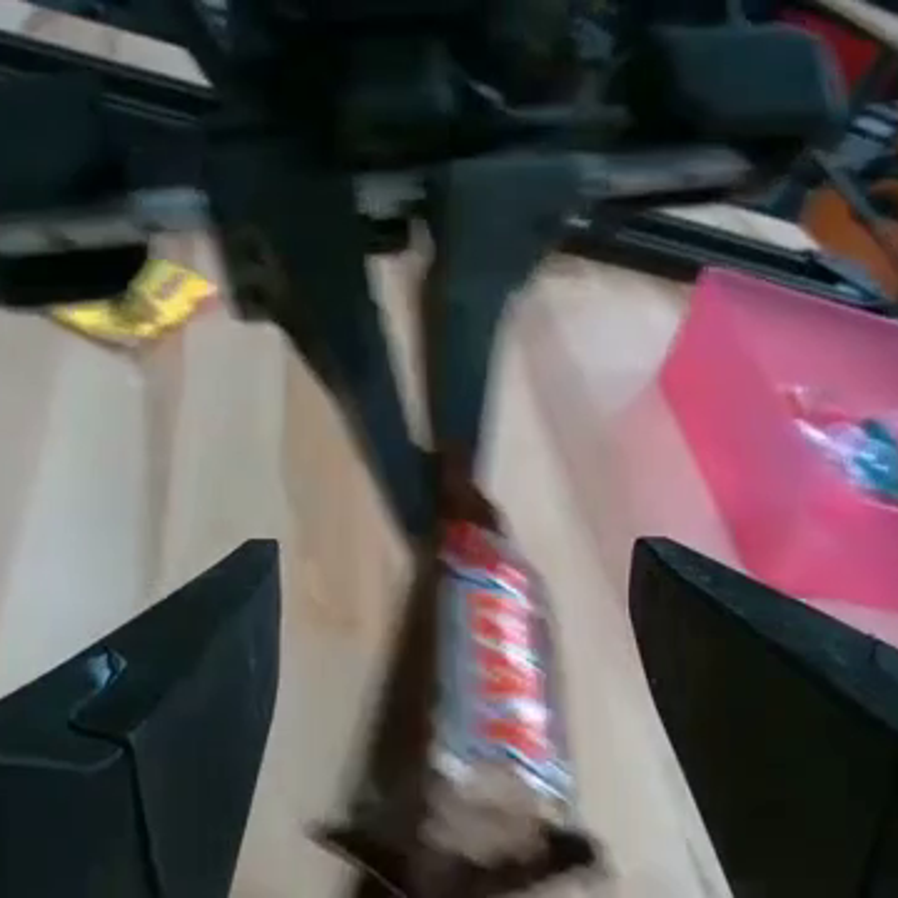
Question: How much more must the gripper move forward for its fingers to be level with the pink plastic bin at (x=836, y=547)? Report lengths in centimetres. Return JSON.
Answer: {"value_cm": 22.1}

Question: Must the end effector translate rightward to align with the pink plastic bin? Return JSON.
Answer: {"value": true}

